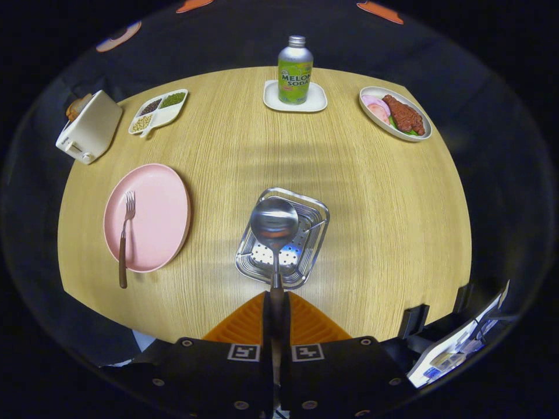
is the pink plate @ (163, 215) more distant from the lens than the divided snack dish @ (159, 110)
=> no
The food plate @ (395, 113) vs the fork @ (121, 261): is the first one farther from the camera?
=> yes
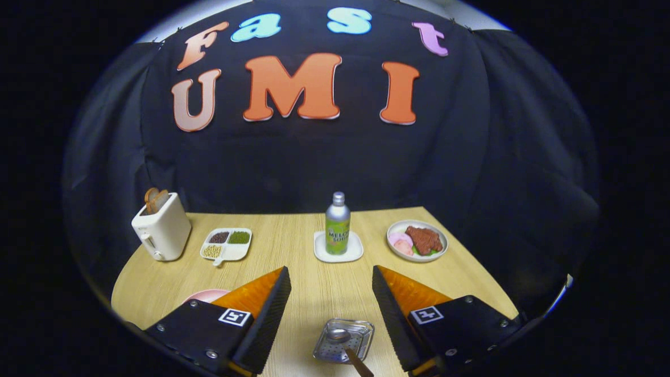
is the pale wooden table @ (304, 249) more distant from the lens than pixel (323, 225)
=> no
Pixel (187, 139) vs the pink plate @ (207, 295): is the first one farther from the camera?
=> yes
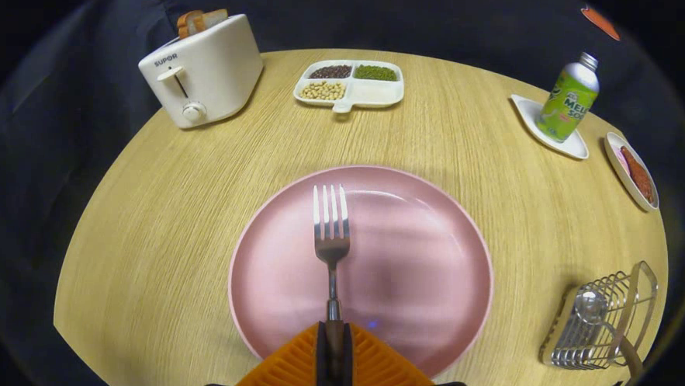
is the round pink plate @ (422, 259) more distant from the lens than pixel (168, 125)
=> no
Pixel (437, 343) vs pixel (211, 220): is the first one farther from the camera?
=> no
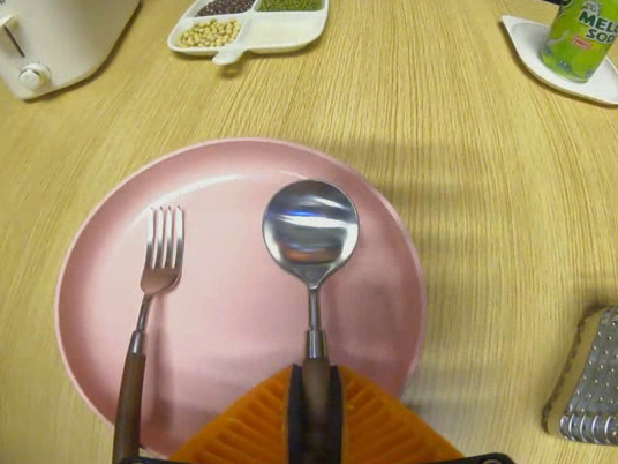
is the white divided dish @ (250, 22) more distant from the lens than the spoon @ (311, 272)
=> yes
